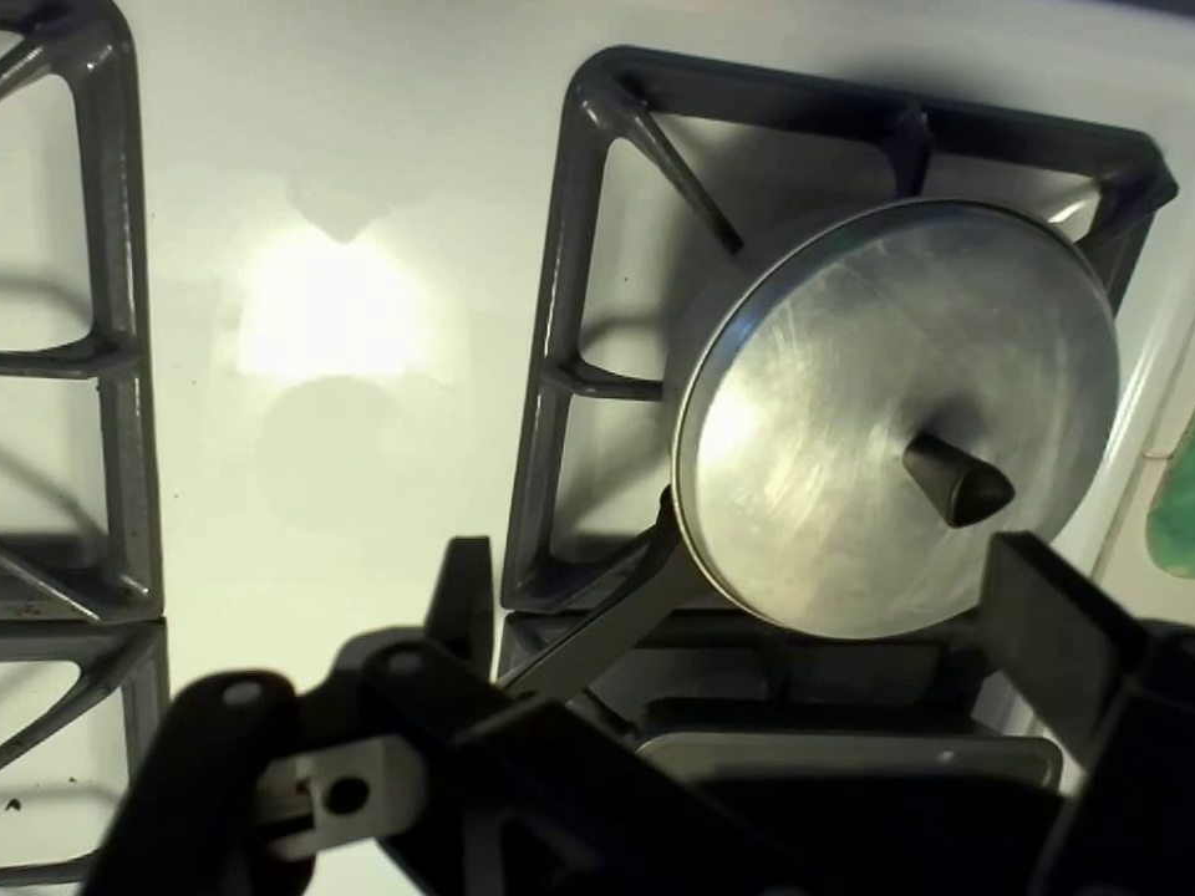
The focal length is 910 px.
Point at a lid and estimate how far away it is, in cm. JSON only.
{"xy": [899, 400], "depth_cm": 29.5}
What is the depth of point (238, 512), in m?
0.36
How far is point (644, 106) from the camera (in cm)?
32.5
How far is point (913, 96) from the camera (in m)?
0.35
